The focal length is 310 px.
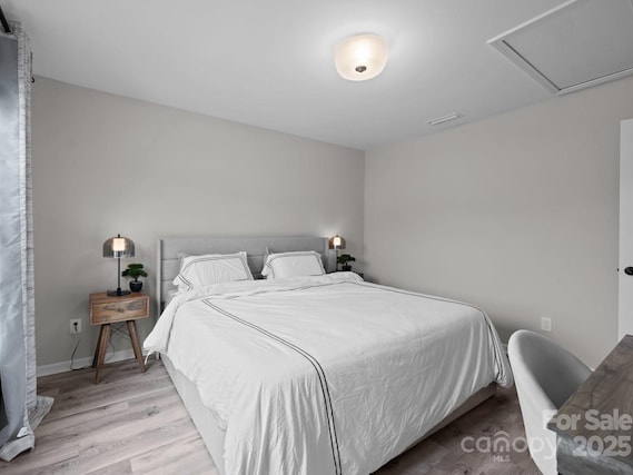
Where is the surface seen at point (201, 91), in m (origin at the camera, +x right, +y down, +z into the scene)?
(-1.03, -1.30, 2.68)

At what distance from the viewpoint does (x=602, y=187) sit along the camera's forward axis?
2720mm

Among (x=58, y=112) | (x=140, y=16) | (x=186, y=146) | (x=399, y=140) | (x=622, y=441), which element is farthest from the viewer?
(x=399, y=140)

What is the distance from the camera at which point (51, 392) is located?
7.10ft

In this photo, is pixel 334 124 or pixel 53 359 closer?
pixel 53 359

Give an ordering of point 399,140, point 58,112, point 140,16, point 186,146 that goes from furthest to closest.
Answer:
1. point 399,140
2. point 186,146
3. point 58,112
4. point 140,16

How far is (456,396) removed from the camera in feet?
5.99

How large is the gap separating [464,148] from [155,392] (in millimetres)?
3867

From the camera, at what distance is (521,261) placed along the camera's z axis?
126 inches

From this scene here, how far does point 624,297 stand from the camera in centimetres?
244

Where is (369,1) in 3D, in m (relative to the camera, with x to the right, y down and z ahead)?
(0.28, -1.28, 1.68)

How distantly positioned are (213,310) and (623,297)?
305 cm

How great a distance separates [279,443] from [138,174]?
8.77 ft

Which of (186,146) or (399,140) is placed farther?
(399,140)

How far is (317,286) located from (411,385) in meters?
1.46

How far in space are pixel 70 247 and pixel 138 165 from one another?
0.93m

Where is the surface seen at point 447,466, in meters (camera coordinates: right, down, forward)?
(0.67, 1.19, 1.62)

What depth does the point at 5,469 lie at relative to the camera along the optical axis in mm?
1462

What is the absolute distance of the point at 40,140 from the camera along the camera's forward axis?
237 centimetres

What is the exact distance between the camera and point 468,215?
3.59 metres

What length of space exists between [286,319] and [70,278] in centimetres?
201

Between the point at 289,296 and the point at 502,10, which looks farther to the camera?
the point at 289,296

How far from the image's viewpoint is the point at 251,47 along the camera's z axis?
2.05 metres
